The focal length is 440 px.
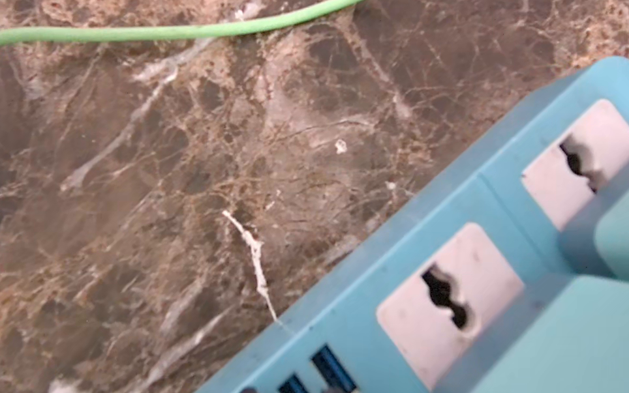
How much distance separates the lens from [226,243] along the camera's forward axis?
4.86 inches

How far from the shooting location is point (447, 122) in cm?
13.6

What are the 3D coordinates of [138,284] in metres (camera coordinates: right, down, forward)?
(-0.048, 0.022, 0.119)

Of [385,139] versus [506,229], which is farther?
[385,139]

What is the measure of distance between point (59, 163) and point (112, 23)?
41 mm

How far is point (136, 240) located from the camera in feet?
0.393

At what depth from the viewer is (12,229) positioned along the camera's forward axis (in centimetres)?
11.5

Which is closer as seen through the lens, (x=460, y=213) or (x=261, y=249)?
(x=460, y=213)

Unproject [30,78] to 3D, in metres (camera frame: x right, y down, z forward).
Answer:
(-0.081, -0.032, 0.118)

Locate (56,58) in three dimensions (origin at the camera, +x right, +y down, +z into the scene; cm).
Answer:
(-7.4, -3.7, 11.9)

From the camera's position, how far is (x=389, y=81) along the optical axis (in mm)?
134

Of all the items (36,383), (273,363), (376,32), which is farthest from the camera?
(376,32)

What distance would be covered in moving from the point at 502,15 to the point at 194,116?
0.102 meters

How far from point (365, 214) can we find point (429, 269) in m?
0.037

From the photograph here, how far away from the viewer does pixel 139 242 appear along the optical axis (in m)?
0.120

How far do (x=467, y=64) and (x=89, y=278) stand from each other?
126 millimetres

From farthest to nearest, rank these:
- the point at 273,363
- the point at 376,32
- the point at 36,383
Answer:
1. the point at 376,32
2. the point at 36,383
3. the point at 273,363

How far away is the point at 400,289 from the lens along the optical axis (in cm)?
9.2

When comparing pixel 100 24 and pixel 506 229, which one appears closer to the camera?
pixel 506 229

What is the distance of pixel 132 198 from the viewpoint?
0.395 feet

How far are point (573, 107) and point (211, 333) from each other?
10.4 cm

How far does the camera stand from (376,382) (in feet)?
0.294
